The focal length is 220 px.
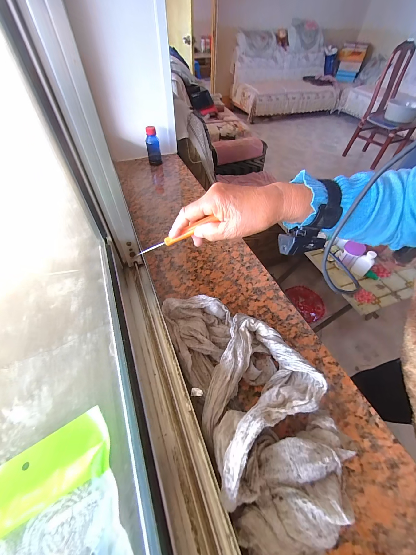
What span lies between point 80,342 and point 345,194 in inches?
16.31

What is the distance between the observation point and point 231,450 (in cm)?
19.6

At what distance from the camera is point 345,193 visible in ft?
0.913

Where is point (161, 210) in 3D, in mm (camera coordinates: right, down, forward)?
(-115, -164, 541)

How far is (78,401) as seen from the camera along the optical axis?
0.275 metres

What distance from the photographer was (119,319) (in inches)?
9.73

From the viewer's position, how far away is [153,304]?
0.347 meters

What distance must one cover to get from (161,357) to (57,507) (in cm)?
15.7

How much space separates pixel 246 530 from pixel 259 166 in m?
1.691

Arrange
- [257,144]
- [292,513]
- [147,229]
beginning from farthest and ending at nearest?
1. [257,144]
2. [147,229]
3. [292,513]

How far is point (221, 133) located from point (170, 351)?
238.9 cm

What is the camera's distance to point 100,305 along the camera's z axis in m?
0.362

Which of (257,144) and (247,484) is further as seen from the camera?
(257,144)

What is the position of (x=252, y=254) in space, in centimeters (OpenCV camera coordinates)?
(9.0, -4.7, 44.9)

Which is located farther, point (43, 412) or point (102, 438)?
point (43, 412)

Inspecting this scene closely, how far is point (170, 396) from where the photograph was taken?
0.866 ft

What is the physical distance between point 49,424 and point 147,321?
16.0 centimetres

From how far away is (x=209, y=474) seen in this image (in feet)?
0.729

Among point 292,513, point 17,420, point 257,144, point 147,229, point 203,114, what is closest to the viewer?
point 292,513

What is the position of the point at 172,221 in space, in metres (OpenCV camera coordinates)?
(-0.084, -0.131, 0.515)

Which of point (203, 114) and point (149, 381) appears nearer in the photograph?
point (149, 381)

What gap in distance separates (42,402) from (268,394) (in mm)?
278

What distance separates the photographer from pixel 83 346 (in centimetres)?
31.9
